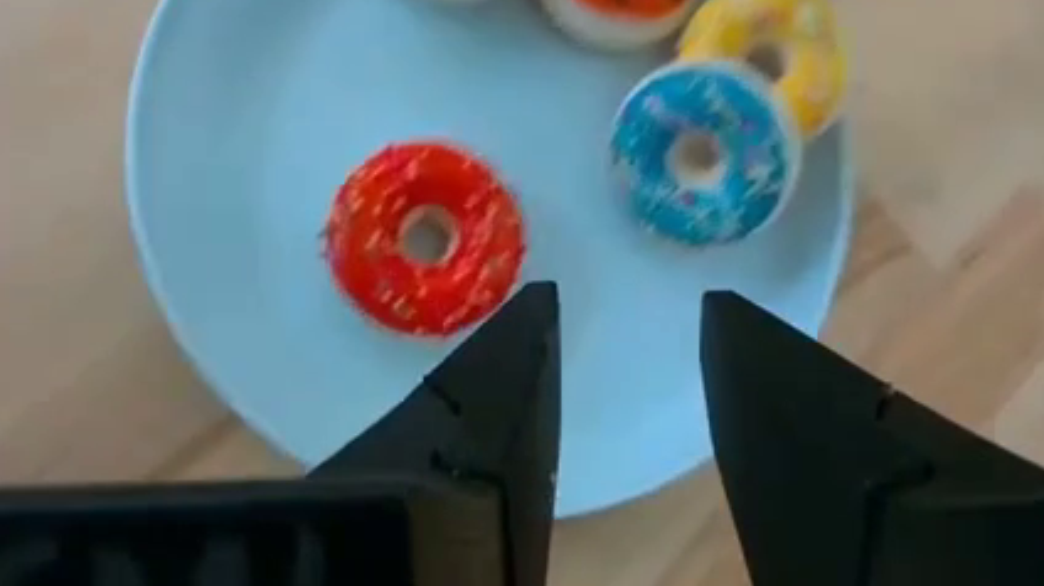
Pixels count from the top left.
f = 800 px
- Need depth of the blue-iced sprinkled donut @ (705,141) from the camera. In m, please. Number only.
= 0.210
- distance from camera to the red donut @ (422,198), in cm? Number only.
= 19.5
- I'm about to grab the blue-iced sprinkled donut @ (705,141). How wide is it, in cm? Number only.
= 4.6
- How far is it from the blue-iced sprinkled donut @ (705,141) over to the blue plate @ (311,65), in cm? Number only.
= 10.7
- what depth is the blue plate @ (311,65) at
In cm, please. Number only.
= 21.5
